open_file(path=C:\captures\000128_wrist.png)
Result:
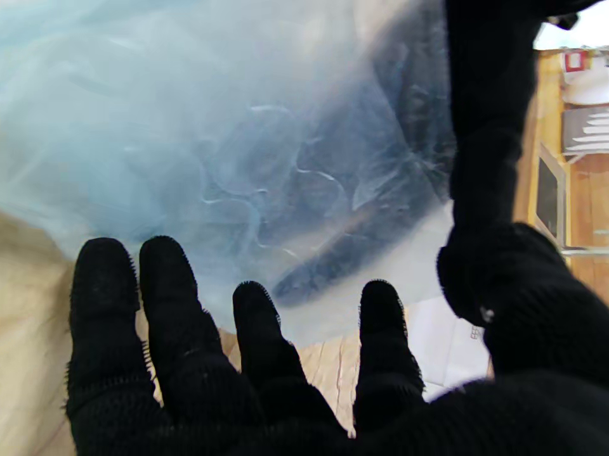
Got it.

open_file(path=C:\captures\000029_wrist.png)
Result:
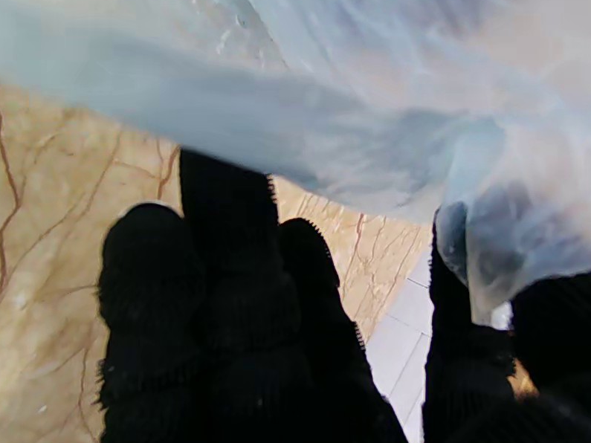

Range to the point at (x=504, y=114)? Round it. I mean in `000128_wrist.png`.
0.13 metres
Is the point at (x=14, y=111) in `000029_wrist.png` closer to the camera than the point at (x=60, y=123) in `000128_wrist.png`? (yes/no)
no
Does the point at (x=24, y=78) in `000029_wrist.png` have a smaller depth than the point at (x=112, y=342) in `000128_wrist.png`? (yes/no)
no
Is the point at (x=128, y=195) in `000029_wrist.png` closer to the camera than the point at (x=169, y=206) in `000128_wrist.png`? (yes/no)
no
